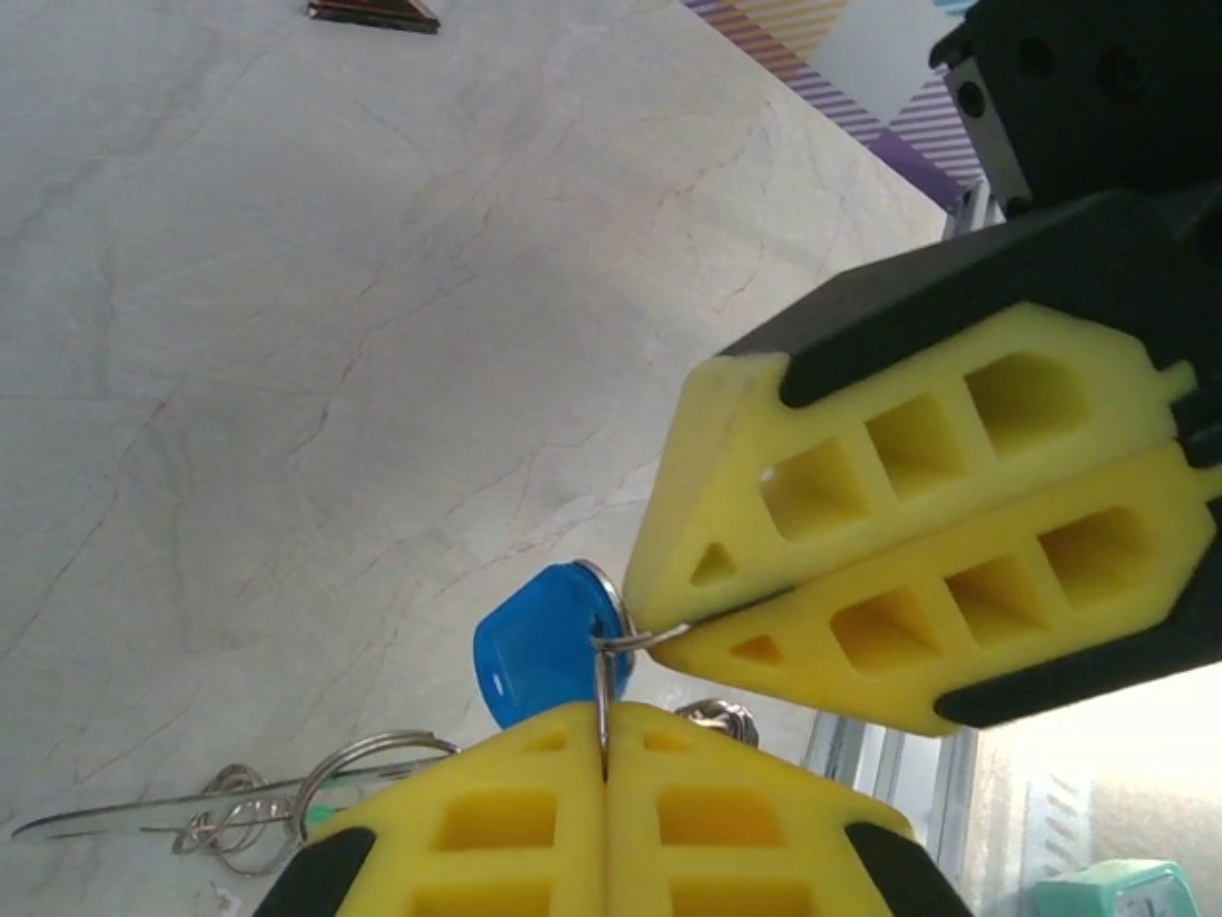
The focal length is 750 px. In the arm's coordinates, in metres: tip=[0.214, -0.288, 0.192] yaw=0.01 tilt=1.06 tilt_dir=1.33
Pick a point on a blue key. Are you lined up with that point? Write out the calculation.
Blue key: pixel (558, 667)
Going straight down, the gripper lands at: (372, 850)
Offset right in the picture ≈ -0.003 m
Offset up in the picture ≈ 0.012 m
Picture right, in the arm's axes = (cos(yaw), sin(yaw)) = (cos(0.01), sin(0.01)) = (1.000, 0.010)
Picture up, in the arm's axes = (-sin(yaw), cos(yaw)) = (-0.010, 1.000)
Move = offset right · picture right + offset up · picture up = -0.003 · (1.000, 0.010) + 0.012 · (-0.010, 1.000) = (-0.003, 0.012) m
Goal = tip + move = (0.214, -0.288) + (-0.003, 0.012) = (0.211, -0.276) m
Distance to move = √((-0.003)² + 0.012²) = 0.012 m
Lined up (within 0.02 m)? 0.012 < 0.02, so yes
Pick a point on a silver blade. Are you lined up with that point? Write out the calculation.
Silver blade: pixel (163, 812)
Going straight down, the gripper lands at: (372, 850)
Offset right in the picture ≈ -0.060 m
Offset up in the picture ≈ 0.008 m
Picture right, in the arm's axes = (cos(yaw), sin(yaw)) = (cos(0.01), sin(0.01)) = (1.000, 0.010)
Picture up, in the arm's axes = (-sin(yaw), cos(yaw)) = (-0.010, 1.000)
Move = offset right · picture right + offset up · picture up = -0.060 · (1.000, 0.010) + 0.008 · (-0.010, 1.000) = (-0.060, 0.007) m
Goal = tip + move = (0.214, -0.288) + (-0.060, 0.007) = (0.154, -0.281) m
Distance to move = √((-0.060)² + 0.007²) = 0.060 m
Lined up (within 0.02 m)? 0.060 ≥ 0.02, so no
